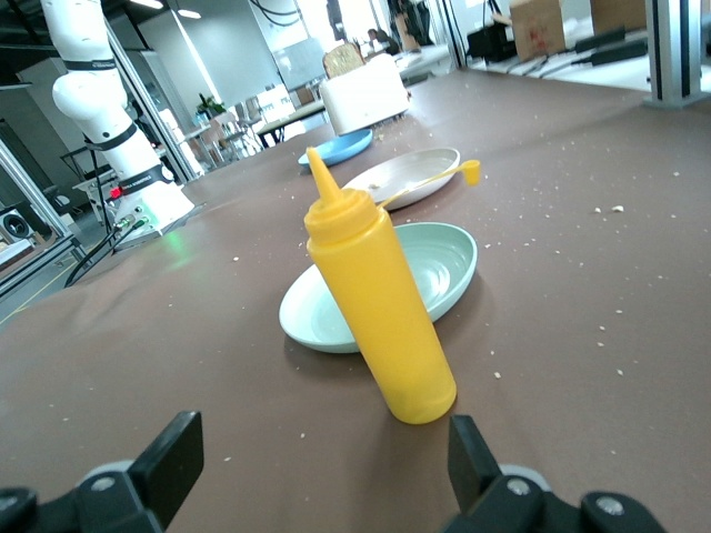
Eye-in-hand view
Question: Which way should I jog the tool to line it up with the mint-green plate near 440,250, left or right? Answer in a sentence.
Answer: To grasp the mint-green plate near 440,250, the jaws have to slide right.

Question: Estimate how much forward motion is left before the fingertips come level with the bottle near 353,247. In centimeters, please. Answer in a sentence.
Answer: Only counting the approach direction, the bottle near 353,247 is forward of the fingertip plane by 5.9 cm.

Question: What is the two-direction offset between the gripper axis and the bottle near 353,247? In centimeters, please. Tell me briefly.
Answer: Go 0.9 cm to the right and 6.4 cm up.

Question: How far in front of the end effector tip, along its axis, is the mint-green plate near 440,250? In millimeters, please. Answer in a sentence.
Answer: The axial distance from the jaws to the mint-green plate near 440,250 is 280 mm.

